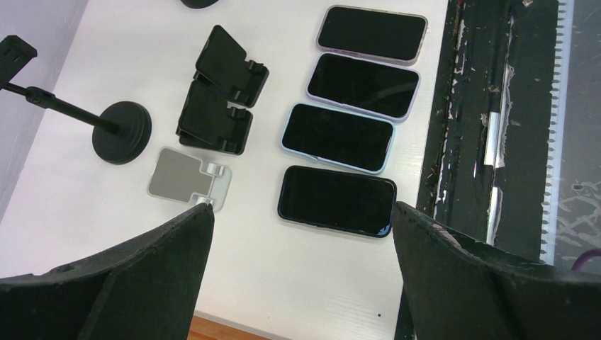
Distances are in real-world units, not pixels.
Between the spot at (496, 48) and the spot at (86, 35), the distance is 0.734 m.
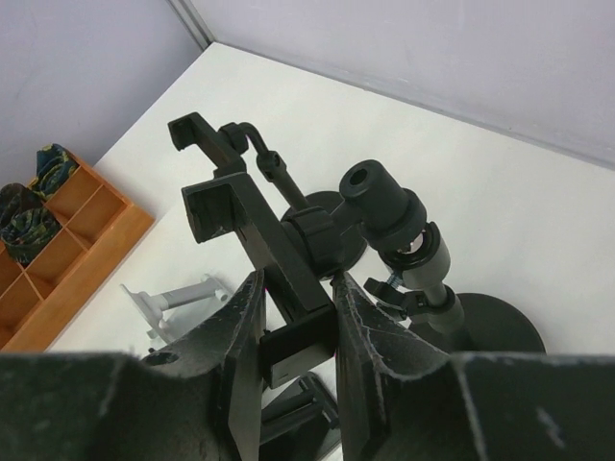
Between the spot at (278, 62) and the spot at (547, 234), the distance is 0.493 m.
